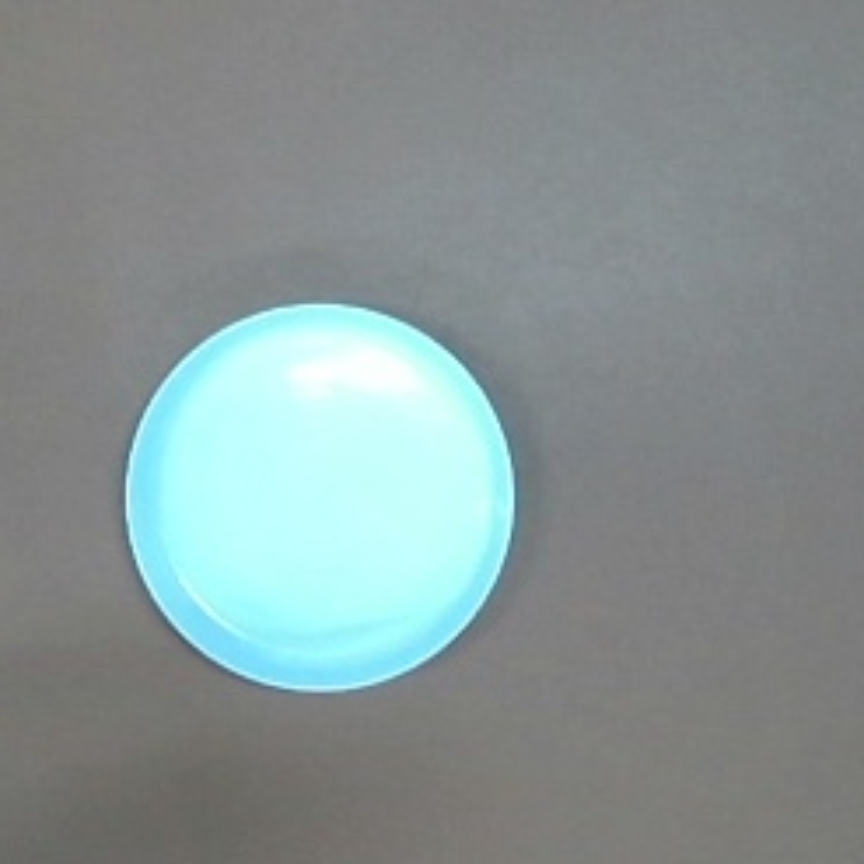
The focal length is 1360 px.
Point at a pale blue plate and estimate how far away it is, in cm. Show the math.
Pixel: (320, 501)
Opposite edges: (124, 498), (515, 498)
Apparent size = 515 - 124 = 391 px
Physical size: about 18.9 cm
Depth = focal length * physical size / apparent size = 1360 * 18.9 / 391 = 65.7 cm
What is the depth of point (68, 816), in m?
0.675
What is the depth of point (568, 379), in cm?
66.0
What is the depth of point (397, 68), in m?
0.652
